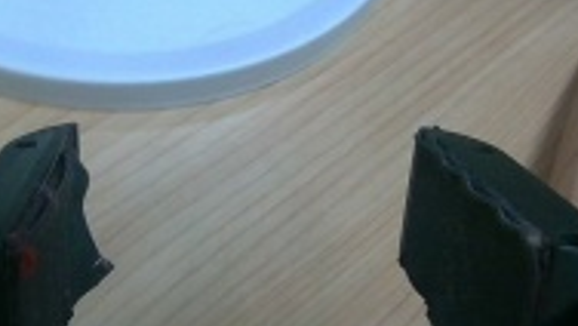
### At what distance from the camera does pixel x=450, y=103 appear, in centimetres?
Roughly 21.8 centimetres.

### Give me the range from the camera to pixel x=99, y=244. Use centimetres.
It's roughly 16.7 centimetres from the lens.

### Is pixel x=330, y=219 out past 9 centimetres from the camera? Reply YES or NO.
YES.

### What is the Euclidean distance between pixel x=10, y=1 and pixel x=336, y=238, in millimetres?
Close to 117 millimetres.

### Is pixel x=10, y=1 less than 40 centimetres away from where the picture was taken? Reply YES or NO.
YES.

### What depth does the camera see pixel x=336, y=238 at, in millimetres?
Its depth is about 184 millimetres.

